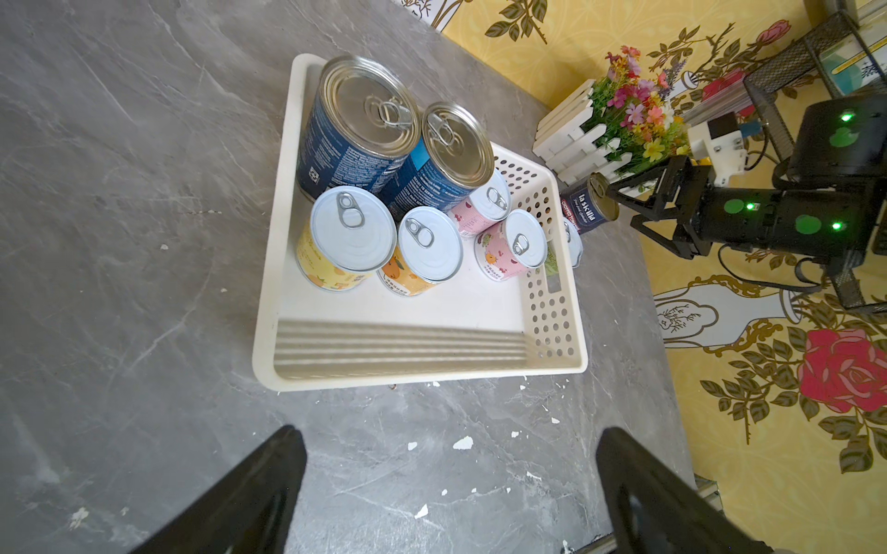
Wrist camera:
Seen from the camera, the white basket at [478, 328] lies at a depth of 15 inches.
Measured in 3D, the distance from the blue can at [361, 129] to the white basket at [478, 328] is 10 inches.
The physical width of the blue can at [361, 129] comes out to 3 inches.
